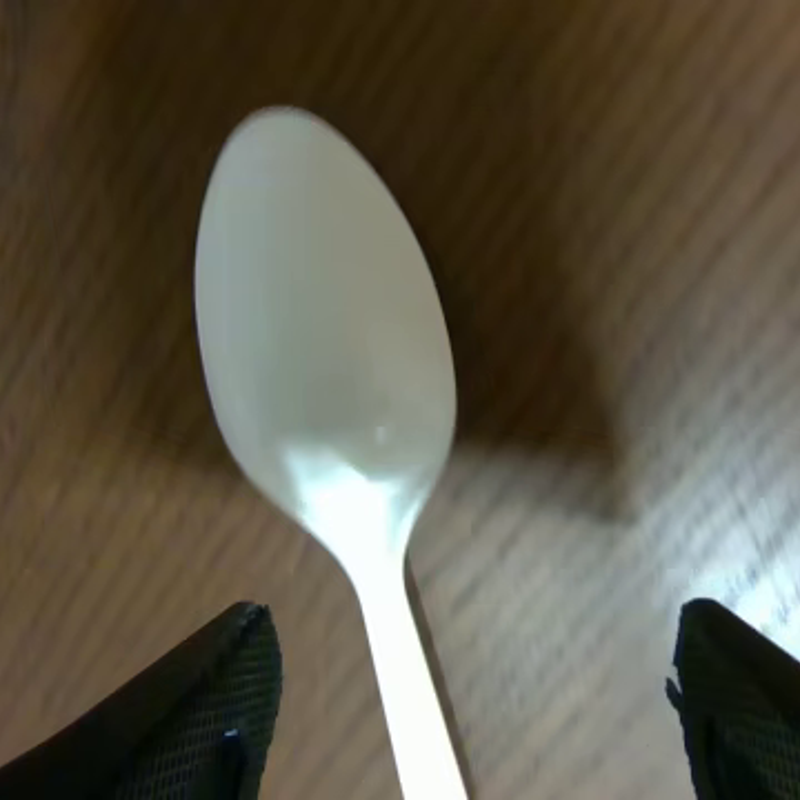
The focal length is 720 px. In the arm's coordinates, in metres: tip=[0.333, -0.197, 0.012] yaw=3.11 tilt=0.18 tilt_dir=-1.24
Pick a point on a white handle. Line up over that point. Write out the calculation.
White handle: at (423, 754)
Spot straight below the gripper: (473, 575)
Offset right in the image ≈ -0.008 m
Offset up in the image ≈ -0.035 m
Image right, in the arm's axes = (cos(yaw), sin(yaw)) = (cos(3.11), sin(3.11)) = (-1.000, 0.032)
Image up, in the arm's axes = (-sin(yaw), cos(yaw)) = (-0.032, -1.000)
Move = offset right · image right + offset up · image up = -0.008 · (-1.000, 0.032) + (-0.035) · (-0.032, -1.000) = (0.009, 0.035) m
New position = tip + move = (0.333, -0.197) + (0.009, 0.035) = (0.342, -0.162) m
Distance to move = √(0.009² + 0.035²) = 0.036 m
Already lined up (within 0.02 m)? 0.036 ≥ 0.02, so no
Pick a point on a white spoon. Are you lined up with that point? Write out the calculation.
White spoon: at (325, 352)
Spot straight below the gripper: (473, 575)
Offset right in the image ≈ -0.021 m
Offset up in the image ≈ 0.037 m
Image right, in the arm's axes = (cos(yaw), sin(yaw)) = (cos(3.11), sin(3.11)) = (-1.000, 0.032)
Image up, in the arm's axes = (-sin(yaw), cos(yaw)) = (-0.032, -1.000)
Move = offset right · image right + offset up · image up = -0.021 · (-1.000, 0.032) + 0.037 · (-0.032, -1.000) = (0.020, -0.038) m
New position = tip + move = (0.333, -0.197) + (0.020, -0.038) = (0.353, -0.235) m
Distance to move = √(0.020² + (-0.038)²) = 0.043 m
Lined up (within 0.02 m)? 0.043 ≥ 0.02, so no
